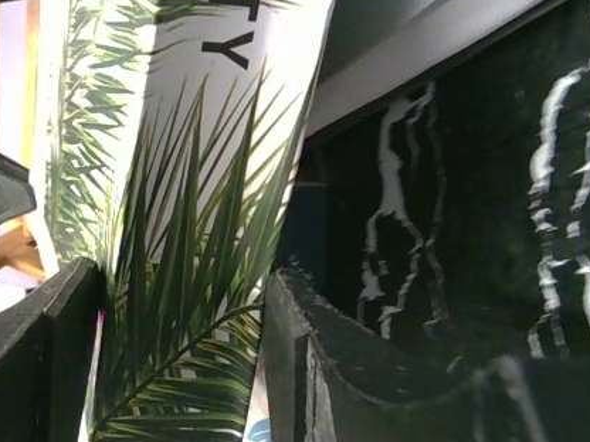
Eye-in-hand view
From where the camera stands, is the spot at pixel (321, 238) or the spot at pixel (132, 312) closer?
The spot at pixel (132, 312)
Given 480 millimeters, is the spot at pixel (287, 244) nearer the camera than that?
Yep
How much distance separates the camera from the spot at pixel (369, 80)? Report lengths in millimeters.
Around 160 millimeters
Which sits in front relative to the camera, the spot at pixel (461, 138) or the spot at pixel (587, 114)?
The spot at pixel (587, 114)
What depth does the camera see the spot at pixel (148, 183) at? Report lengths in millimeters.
Around 114 millimeters
